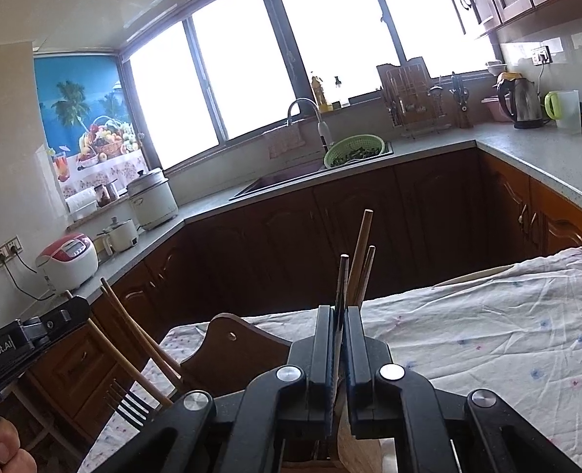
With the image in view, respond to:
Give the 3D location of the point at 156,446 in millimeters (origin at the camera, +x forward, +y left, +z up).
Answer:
(55, 35, -50)

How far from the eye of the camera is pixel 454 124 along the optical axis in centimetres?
131.0

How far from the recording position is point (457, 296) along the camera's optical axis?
36.5cm

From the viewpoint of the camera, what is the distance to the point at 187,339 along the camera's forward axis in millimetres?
532

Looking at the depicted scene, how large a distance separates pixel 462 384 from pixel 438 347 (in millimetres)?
64

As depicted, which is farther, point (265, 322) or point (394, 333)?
point (265, 322)

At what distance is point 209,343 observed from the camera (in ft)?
0.667

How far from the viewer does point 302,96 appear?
180.8 cm

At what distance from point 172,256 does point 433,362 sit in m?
1.340

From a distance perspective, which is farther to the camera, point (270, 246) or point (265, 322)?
point (270, 246)

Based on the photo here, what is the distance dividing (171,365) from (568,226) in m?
0.736

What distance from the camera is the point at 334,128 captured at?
64.22 inches

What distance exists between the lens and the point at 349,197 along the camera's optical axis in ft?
4.082

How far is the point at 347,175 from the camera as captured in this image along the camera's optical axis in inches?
47.51

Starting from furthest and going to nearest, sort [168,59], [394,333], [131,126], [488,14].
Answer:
[131,126], [168,59], [488,14], [394,333]

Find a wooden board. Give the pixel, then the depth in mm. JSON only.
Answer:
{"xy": [231, 351], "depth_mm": 197}

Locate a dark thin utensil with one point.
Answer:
(342, 287)

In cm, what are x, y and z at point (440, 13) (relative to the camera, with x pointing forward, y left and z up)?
(132.8, -87.7, 142.3)

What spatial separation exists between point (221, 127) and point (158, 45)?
95.9 centimetres
